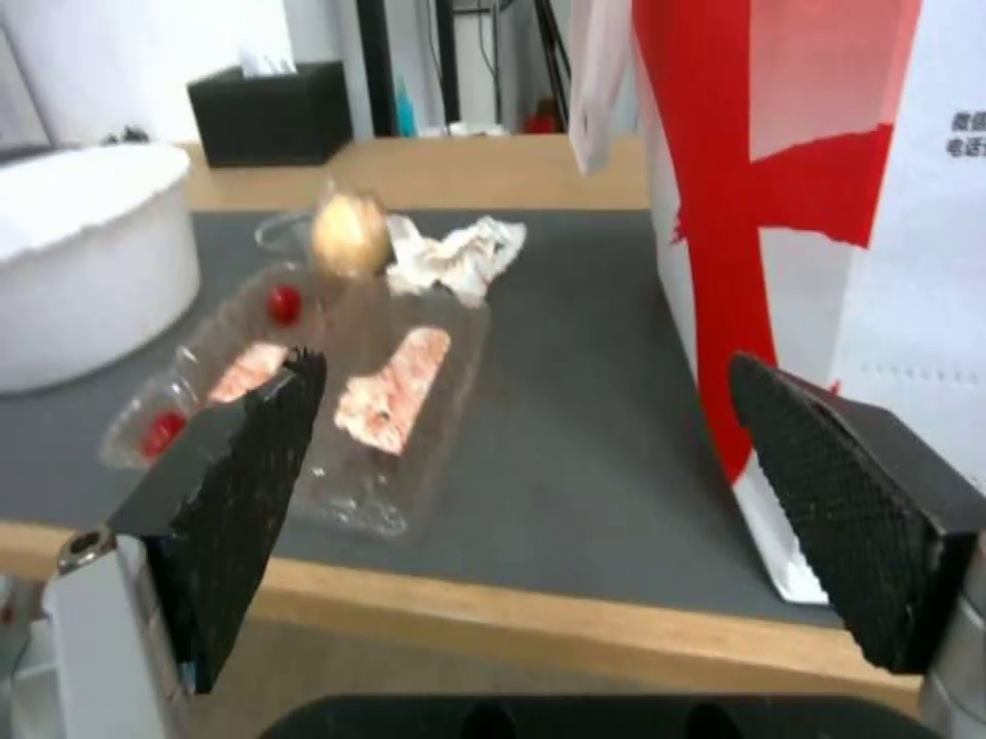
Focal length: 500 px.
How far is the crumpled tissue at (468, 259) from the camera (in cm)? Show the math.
True size ≈ 11.3 cm
Endpoints: (396, 258), (513, 260)
Size in the image = √((513 - 396)² + (260 - 258)²) = 117 px
Depth = focal length · true size / size in the image = 500 · 11.3 / 117 = 48.3 cm
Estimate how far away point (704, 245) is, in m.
0.24
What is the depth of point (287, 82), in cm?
74.2
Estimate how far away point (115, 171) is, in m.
0.51
